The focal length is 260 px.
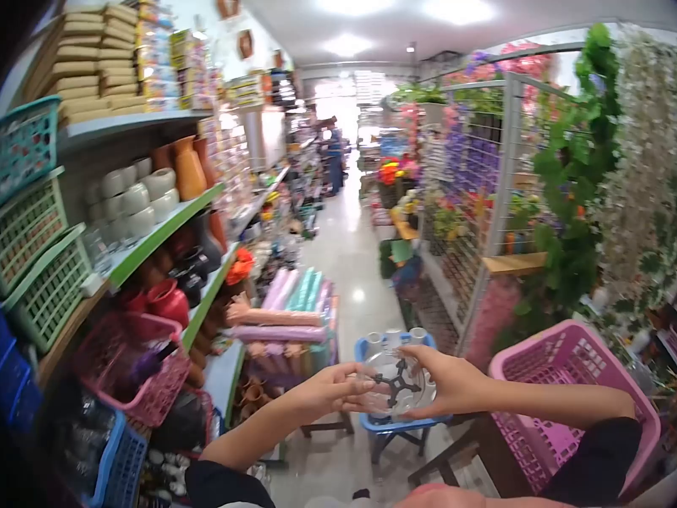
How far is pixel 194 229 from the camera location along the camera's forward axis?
3.287 ft

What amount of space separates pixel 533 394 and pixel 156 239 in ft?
3.232

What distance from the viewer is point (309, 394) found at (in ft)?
0.923

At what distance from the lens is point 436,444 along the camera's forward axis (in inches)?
47.65

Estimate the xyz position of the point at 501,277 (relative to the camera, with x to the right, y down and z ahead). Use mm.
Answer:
(583, 88, 796)

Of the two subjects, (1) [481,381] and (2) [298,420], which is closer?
(1) [481,381]

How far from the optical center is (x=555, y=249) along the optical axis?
0.572 metres

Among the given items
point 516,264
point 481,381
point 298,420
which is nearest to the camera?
point 481,381

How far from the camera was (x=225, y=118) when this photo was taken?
1.380 meters

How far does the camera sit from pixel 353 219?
4.252 meters

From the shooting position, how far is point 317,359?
0.781 meters

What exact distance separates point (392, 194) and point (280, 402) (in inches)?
85.15

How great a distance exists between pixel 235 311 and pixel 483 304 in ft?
2.852

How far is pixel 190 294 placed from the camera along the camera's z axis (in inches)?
34.57

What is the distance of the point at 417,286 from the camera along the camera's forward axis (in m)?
1.844

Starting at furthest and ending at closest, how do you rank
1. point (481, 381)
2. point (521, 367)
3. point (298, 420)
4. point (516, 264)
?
1. point (516, 264)
2. point (521, 367)
3. point (298, 420)
4. point (481, 381)

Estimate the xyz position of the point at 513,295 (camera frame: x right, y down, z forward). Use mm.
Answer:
(630, 156, 778)

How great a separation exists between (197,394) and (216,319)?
28.54 inches

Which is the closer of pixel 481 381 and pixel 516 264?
pixel 481 381

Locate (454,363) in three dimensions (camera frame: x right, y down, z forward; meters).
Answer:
(0.141, 0.138, 0.279)

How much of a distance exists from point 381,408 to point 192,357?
1012 millimetres

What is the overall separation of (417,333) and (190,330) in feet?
2.725
